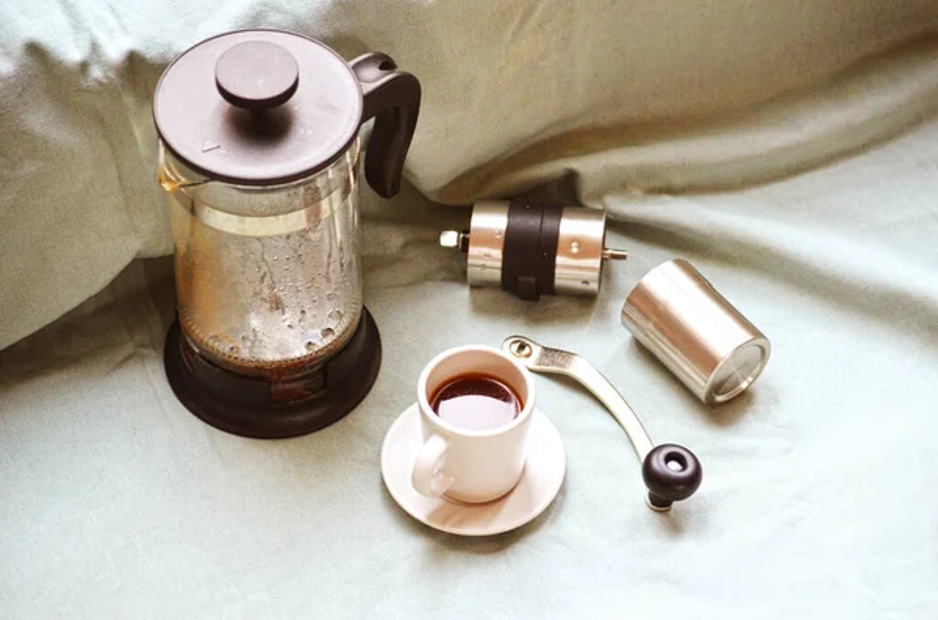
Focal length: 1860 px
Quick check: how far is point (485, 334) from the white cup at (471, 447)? Approx. 15.1 cm.
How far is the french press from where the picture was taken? Approx. 99.5 cm.
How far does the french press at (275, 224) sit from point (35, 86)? Approx. 15.6 cm.
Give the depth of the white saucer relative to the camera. Approx. 104.1 cm.
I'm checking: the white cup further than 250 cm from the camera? No.
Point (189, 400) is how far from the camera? Approx. 108.8 cm.
